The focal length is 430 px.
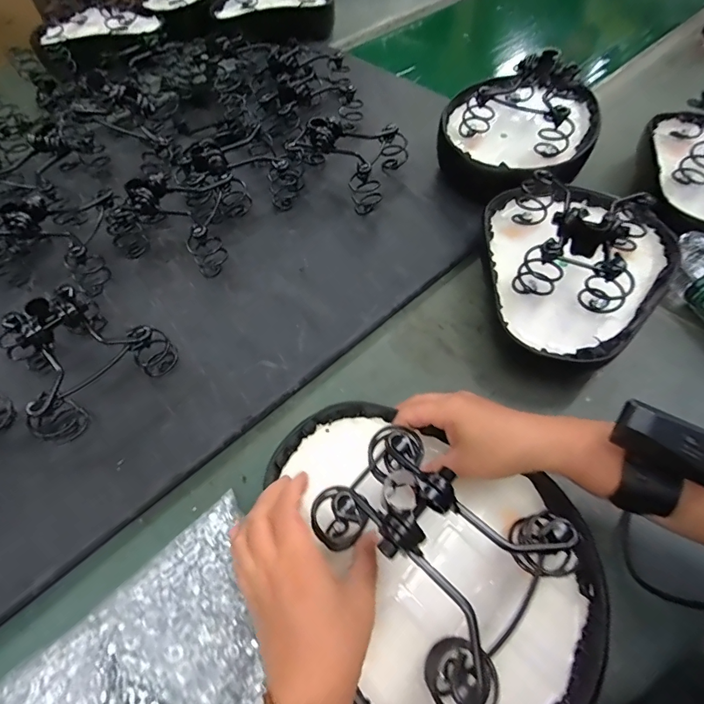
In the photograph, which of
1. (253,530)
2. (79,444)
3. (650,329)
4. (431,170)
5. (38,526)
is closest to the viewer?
(253,530)

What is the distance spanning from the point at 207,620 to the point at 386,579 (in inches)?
5.82

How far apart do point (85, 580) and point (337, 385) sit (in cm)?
30.0

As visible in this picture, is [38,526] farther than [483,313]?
No

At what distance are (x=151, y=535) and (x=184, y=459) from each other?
7.5 cm

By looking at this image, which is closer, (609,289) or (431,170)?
(609,289)

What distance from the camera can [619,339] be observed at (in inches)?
17.62

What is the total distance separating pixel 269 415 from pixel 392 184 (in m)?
0.42

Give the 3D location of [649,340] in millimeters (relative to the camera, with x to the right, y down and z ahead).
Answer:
(369, -14, 528)

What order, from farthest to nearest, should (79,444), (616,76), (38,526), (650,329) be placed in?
(616,76), (650,329), (79,444), (38,526)

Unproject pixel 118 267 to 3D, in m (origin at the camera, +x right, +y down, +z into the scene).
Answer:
(-0.322, -0.117, 0.590)

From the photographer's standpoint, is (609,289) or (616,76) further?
(616,76)

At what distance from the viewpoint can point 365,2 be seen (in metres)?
1.30

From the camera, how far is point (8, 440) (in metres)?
0.45

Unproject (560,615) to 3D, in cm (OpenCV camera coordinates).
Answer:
(15.8, 20.1, 32.4)

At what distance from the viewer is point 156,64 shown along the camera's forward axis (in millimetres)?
812

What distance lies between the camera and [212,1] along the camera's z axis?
992 mm

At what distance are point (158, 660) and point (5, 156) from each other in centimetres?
84.7

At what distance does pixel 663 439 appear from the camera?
269 mm

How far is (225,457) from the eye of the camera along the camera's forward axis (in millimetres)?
457

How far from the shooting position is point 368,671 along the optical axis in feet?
1.08

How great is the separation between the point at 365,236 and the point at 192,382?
0.996 ft

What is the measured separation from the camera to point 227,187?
60.6 cm
